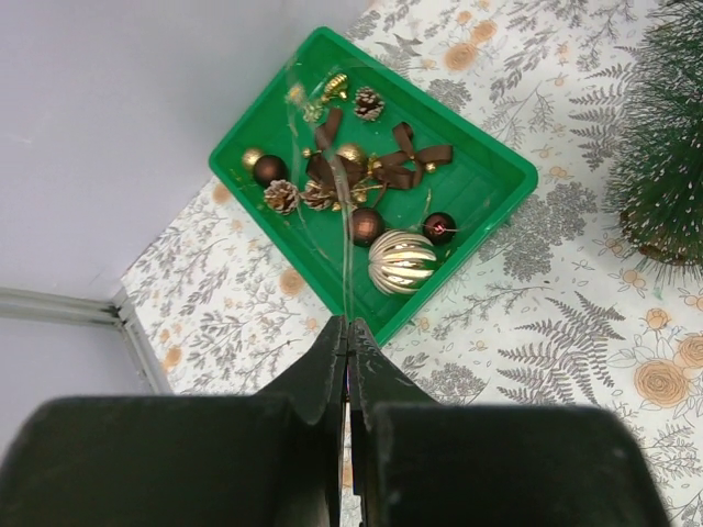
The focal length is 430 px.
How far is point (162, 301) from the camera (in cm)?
66.2
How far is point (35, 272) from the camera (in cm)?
60.8
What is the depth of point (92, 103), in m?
0.492
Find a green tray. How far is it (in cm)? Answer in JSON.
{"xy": [489, 180], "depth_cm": 48.3}
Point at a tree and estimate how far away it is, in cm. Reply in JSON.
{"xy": [655, 186], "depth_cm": 30.7}
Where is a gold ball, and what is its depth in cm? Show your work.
Pixel: (349, 150)
Endpoints: (340, 146), (366, 158)
Size in pixels = √((366 - 340)² + (158 - 146)²) = 29 px
Physical size ≈ 3.5 cm
Distance from the camera = focal length · physical size / size in pixels = 430 · 3.5 / 29 = 51.9 cm
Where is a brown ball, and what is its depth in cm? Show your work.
Pixel: (269, 169)
Endpoints: (252, 176), (284, 163)
Size in pixels = √((284 - 252)² + (176 - 163)²) = 35 px
Physical size ≈ 4.6 cm
Distance from the camera = focal length · physical size / size in pixels = 430 · 4.6 / 35 = 56.5 cm
